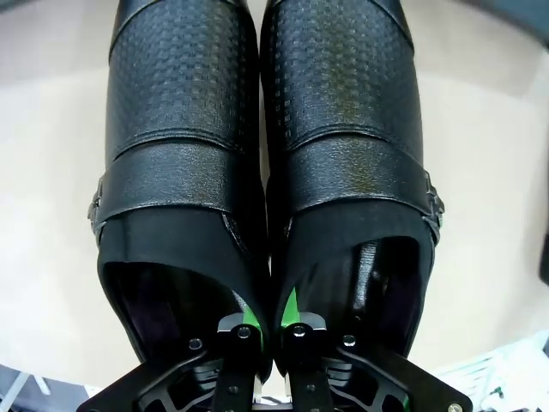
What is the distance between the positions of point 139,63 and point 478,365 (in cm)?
76.6

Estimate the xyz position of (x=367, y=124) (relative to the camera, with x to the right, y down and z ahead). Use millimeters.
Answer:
(35, -32, 110)

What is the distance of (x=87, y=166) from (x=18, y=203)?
0.086 metres

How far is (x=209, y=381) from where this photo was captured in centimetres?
9.6

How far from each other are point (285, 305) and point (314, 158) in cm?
5.2

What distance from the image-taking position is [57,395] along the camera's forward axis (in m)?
1.287

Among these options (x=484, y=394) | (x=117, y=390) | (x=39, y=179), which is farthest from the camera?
(x=484, y=394)

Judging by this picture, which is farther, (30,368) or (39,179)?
(30,368)

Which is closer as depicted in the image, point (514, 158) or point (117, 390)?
point (117, 390)

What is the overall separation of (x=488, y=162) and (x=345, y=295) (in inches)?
9.13

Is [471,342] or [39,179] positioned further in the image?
[471,342]

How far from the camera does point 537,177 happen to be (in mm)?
265

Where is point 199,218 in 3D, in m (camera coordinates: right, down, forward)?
(-0.024, 0.002, 0.099)

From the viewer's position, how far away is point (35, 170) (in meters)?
0.207

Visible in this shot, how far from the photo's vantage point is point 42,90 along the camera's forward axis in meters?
0.190

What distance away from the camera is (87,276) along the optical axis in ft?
0.775

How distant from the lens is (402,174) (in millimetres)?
105

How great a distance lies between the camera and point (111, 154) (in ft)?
0.366

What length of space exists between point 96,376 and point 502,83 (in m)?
0.519

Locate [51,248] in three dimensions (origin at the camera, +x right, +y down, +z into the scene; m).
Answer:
(-0.197, 0.033, 0.225)

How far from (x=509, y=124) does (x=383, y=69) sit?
0.773 feet

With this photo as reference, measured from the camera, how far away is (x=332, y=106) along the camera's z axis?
11.0 cm

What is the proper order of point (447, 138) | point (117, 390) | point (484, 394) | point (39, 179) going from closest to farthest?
point (117, 390) → point (39, 179) → point (447, 138) → point (484, 394)
